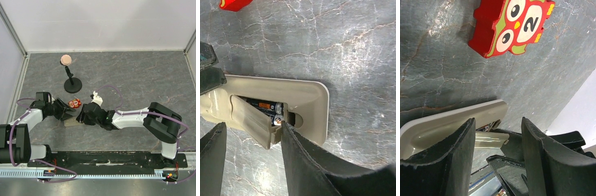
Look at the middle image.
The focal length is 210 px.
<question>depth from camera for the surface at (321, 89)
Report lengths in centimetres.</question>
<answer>14.4 centimetres, roughly.</answer>
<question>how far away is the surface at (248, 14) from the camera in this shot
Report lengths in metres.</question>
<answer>Approximately 0.177 metres.</answer>
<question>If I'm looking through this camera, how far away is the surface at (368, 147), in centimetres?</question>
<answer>About 15.2 centimetres from the camera.</answer>
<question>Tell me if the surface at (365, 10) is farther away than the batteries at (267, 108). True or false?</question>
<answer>False.</answer>
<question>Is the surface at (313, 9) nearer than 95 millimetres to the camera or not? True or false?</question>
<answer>False.</answer>
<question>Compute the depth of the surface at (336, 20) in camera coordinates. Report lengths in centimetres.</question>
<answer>The surface at (336, 20) sits about 14.5 centimetres away.</answer>
